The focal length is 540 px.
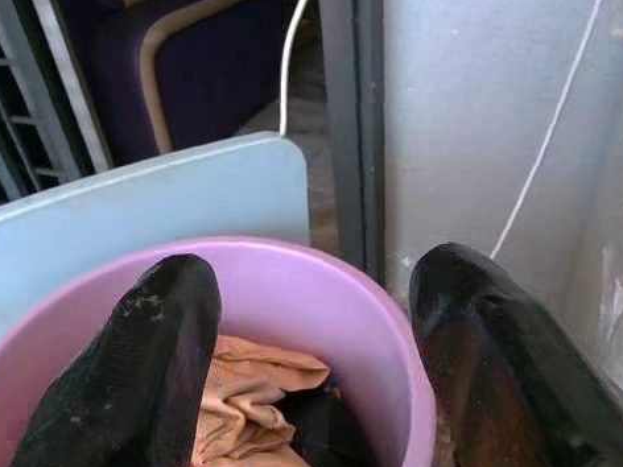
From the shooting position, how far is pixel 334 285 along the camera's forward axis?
426 mm

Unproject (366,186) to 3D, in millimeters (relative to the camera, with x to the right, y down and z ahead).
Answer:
(92, -80, 923)

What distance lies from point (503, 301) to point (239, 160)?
1.451ft

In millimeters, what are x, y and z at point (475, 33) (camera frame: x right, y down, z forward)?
(233, -285, 781)

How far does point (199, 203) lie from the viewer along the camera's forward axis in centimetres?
50.1

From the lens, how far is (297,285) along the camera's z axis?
0.455 metres

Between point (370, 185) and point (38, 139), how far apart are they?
0.787 m

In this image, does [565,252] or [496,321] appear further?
[565,252]

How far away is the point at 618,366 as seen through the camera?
1.057 ft

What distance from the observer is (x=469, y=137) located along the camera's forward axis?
85.5 cm

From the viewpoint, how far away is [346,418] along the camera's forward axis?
0.447m

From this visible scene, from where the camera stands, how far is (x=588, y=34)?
2.350ft

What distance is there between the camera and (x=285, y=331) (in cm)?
48.0

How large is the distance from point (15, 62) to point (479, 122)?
3.114 ft

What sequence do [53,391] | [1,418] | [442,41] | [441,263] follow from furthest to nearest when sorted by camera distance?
[442,41] > [1,418] > [441,263] > [53,391]

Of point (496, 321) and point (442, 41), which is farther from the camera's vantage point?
point (442, 41)

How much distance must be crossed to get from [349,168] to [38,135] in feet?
2.457

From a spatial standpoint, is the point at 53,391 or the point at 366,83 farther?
the point at 366,83

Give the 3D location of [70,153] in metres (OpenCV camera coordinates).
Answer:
(-0.555, -0.184, 1.205)

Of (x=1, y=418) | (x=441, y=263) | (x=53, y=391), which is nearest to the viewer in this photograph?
(x=53, y=391)

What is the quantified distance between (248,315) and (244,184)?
126mm

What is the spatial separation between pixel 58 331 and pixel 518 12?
0.695 metres

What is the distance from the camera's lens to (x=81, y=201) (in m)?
0.457
